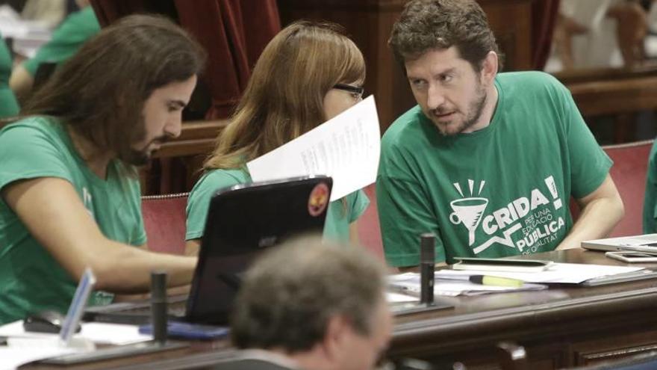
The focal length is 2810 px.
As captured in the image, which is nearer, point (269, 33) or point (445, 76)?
point (445, 76)

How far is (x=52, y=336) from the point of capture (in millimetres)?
5414

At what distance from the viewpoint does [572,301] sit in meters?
6.14

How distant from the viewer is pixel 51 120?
621cm

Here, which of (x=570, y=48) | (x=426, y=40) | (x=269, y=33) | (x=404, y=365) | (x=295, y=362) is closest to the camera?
(x=295, y=362)

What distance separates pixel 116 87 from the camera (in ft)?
19.9

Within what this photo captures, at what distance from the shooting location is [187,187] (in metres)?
9.95

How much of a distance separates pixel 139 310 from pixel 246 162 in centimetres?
112

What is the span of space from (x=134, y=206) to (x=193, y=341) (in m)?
1.25

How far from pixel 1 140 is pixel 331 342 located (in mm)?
2481

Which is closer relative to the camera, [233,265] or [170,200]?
[233,265]

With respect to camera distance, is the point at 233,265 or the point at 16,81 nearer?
the point at 233,265

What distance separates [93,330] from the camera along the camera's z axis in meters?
5.55

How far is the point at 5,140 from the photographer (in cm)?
611

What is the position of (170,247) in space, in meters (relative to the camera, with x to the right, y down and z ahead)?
(-0.46, 0.18, 8.11)

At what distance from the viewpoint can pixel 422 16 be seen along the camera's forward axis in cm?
770

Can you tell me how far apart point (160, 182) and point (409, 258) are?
2.33 metres

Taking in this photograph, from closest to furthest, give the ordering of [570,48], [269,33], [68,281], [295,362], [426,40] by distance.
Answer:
[295,362] < [68,281] < [426,40] < [269,33] < [570,48]

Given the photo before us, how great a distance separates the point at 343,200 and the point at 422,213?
59cm

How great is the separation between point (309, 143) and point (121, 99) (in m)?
0.68

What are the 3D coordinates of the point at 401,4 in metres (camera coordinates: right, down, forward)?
(0.27, -0.66, 10.29)

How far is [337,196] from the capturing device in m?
6.76

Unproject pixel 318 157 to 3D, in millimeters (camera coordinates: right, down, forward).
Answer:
(-24, -66, 6676)
